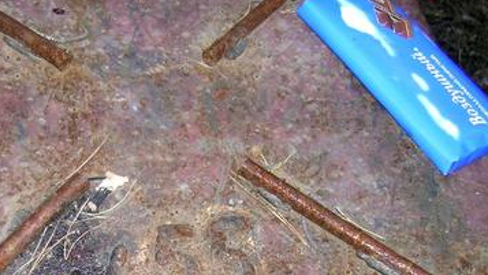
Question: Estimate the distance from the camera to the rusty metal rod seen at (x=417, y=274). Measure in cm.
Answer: 70.8 cm

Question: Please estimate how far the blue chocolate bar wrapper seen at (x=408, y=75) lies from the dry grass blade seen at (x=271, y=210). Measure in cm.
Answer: 12.9 cm

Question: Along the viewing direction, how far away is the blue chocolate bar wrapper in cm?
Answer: 75.7 cm

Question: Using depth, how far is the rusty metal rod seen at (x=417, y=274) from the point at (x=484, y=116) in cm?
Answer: 11.7 cm

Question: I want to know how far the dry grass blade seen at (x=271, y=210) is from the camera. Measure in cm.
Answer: 72.3 cm

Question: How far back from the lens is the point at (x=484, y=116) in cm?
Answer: 74.7 cm

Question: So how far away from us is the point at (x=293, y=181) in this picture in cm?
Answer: 73.1 cm

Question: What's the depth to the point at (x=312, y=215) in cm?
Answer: 72.0 cm

